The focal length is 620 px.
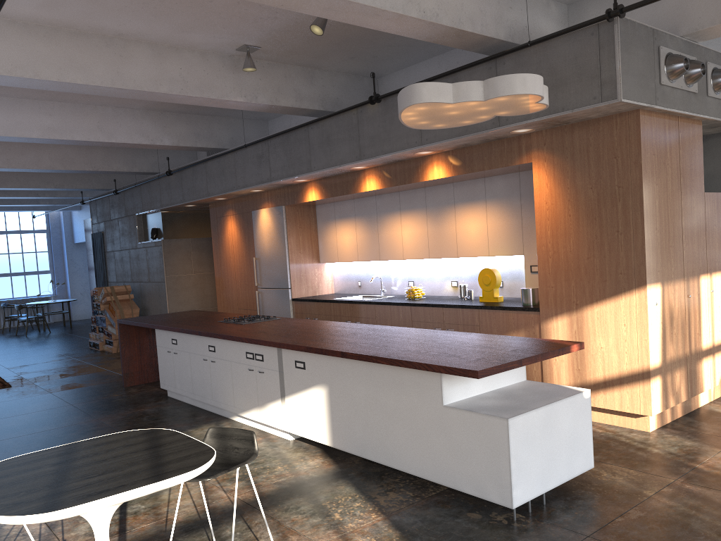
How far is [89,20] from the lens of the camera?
5.70 m

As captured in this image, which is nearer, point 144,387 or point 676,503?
point 676,503

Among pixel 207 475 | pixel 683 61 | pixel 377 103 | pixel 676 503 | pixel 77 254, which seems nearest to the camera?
pixel 207 475

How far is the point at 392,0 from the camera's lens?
4.63m

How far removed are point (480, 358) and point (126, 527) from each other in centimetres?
258

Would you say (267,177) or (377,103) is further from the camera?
(267,177)

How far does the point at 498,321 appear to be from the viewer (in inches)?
252

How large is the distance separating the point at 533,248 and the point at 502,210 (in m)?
0.58

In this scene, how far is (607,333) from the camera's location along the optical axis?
5.48 metres

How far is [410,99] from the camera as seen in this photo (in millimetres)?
4126

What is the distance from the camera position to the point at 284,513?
417 centimetres

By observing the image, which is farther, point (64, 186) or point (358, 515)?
point (64, 186)

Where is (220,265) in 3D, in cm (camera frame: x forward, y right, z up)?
(1113, -298, 32)

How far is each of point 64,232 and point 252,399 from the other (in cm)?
1686

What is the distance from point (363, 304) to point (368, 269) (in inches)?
47.5

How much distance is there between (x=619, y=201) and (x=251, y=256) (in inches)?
256

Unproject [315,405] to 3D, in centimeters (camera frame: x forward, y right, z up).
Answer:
(529, -60, -103)

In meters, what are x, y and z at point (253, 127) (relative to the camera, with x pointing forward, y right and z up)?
(10.33, -2.22, 2.60)

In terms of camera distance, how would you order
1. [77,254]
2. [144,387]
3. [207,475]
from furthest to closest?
1. [77,254]
2. [144,387]
3. [207,475]

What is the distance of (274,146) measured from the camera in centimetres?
846

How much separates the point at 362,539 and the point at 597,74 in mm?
3770

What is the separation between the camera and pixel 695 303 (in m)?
5.77

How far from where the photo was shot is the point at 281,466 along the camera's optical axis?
508cm
